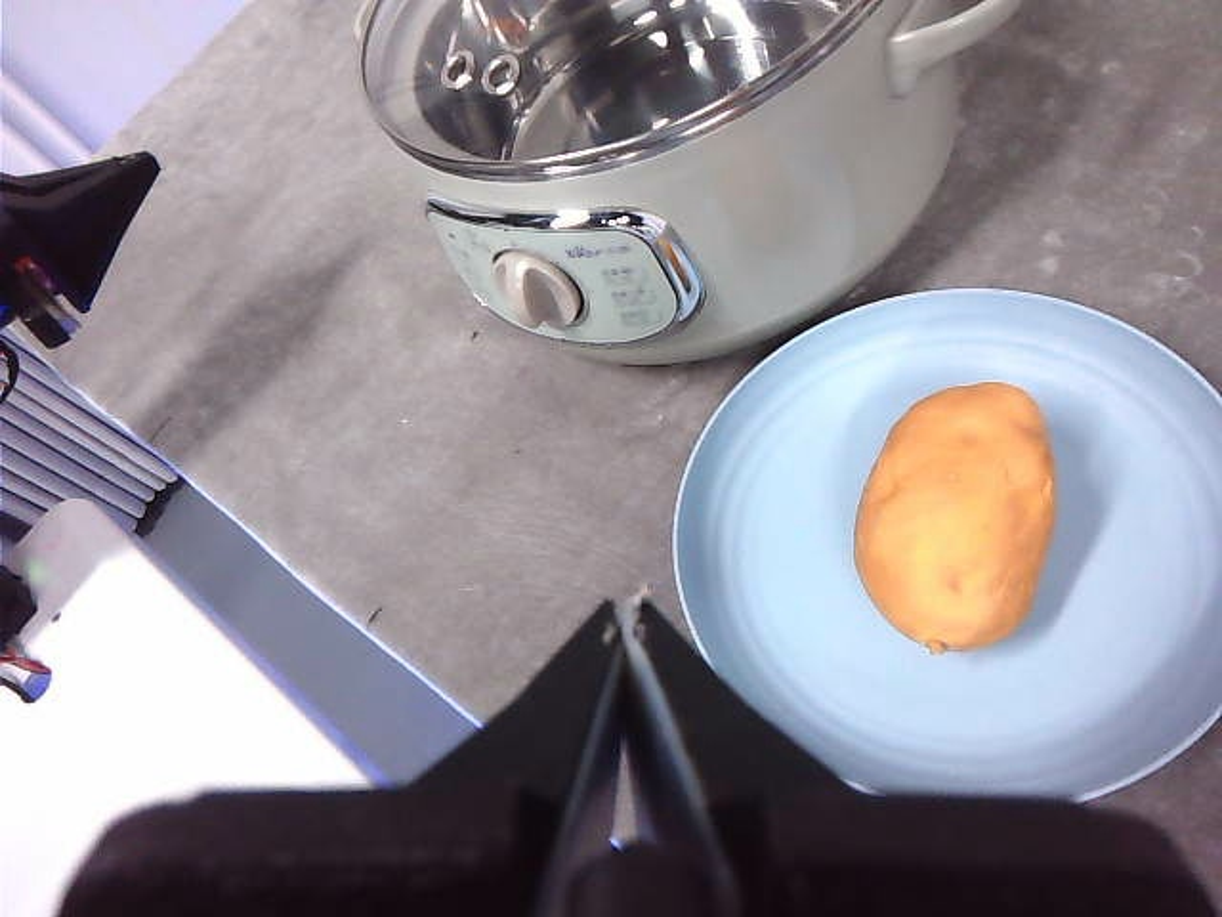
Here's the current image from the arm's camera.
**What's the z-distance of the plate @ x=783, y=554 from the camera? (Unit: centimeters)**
Its depth is about 34.2 cm.

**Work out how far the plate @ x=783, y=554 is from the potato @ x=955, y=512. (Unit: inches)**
Looks like 3.4 in.

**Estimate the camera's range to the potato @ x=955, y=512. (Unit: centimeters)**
Roughly 26.9 cm from the viewpoint.

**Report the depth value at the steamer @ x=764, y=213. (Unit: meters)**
0.317 m or so.

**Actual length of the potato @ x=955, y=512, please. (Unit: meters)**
close to 0.088 m

